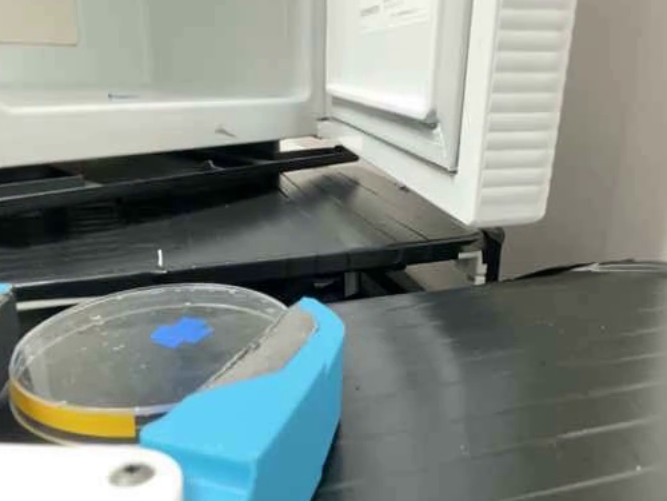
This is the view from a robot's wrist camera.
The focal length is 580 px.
distance from camera to the point at (376, 346) (mm) ... 208
distance from camera to the point at (76, 289) (mm) ... 293
distance from camera to the point at (119, 174) (mm) ... 419
distance from camera to the point at (342, 191) (mm) ... 477
distance from camera to the point at (538, 75) (mm) ... 230
distance from camera to the point at (132, 50) (mm) ... 681
depth reading for the point at (336, 71) (mm) ... 492
